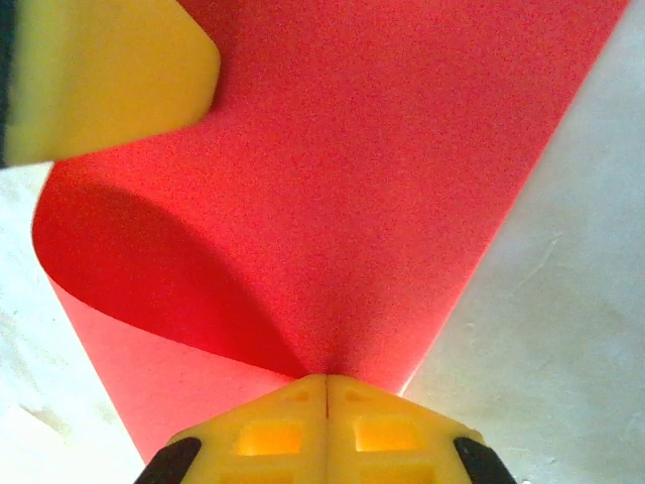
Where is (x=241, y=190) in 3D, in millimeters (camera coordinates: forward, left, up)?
(88, 18, 12)

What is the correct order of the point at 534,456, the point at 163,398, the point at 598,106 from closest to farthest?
the point at 598,106, the point at 534,456, the point at 163,398

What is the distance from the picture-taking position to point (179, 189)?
93mm

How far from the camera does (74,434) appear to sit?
13.5cm

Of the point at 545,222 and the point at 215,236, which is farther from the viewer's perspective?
the point at 215,236

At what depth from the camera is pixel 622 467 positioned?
0.079 m

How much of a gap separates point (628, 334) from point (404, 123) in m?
0.056

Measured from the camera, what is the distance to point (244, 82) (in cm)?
8.1

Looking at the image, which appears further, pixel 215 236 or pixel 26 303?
pixel 26 303

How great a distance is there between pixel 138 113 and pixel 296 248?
0.040 meters

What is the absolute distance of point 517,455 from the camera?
85mm

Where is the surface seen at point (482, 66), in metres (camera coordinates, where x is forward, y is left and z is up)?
(0.068, -0.027, 0.031)

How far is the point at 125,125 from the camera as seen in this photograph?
0.209ft

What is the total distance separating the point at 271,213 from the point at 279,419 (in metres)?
0.042

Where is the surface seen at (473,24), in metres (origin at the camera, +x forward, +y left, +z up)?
(0.066, -0.025, 0.037)

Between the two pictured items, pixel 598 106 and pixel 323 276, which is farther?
pixel 323 276

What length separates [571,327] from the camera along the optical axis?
0.245ft

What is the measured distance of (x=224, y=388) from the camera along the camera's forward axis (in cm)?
10.6

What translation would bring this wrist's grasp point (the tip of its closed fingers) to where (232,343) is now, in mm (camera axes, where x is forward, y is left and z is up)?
(7, 24, 11)

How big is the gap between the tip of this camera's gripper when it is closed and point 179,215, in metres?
0.055

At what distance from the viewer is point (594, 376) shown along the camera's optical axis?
0.076 metres

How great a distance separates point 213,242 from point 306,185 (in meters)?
0.028

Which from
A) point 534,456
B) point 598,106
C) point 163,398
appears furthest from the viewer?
point 163,398

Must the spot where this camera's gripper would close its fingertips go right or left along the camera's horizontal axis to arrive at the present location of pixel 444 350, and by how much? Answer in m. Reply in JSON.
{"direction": "right", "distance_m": 0.025}

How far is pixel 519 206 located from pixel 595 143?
0.015m

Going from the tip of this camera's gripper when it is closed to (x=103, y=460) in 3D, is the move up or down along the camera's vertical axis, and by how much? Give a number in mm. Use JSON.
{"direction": "down", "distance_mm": 38}
